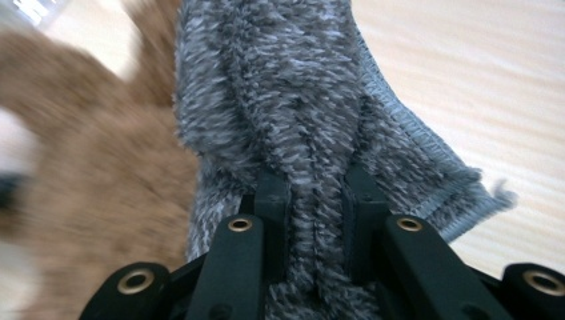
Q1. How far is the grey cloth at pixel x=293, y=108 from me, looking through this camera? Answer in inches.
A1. approximately 3.4 inches

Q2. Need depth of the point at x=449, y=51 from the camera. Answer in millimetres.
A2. approximately 284 millimetres

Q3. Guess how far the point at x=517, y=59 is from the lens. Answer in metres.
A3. approximately 0.275 metres

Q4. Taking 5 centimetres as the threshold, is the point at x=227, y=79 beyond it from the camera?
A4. yes

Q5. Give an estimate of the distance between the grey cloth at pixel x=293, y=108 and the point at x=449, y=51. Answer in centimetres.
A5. approximately 27.2 centimetres

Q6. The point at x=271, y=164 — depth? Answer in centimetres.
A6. approximately 8.8 centimetres

